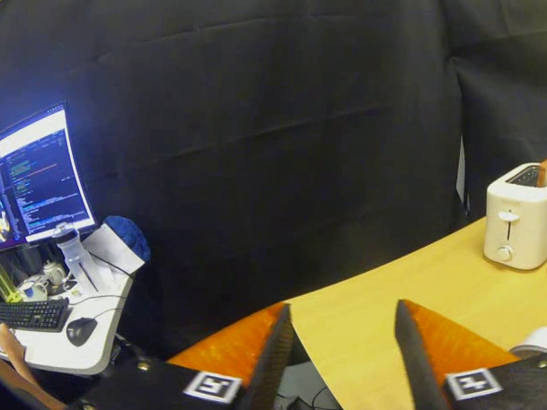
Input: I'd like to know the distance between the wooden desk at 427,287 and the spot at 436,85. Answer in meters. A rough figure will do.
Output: about 0.76 m
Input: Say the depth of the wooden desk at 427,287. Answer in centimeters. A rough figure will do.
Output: about 45 cm
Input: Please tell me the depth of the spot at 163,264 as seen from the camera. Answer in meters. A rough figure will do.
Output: about 0.87 m
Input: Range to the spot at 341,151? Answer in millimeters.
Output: about 823 mm
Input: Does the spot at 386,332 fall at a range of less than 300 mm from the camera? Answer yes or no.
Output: no
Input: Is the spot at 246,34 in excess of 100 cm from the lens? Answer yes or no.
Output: no
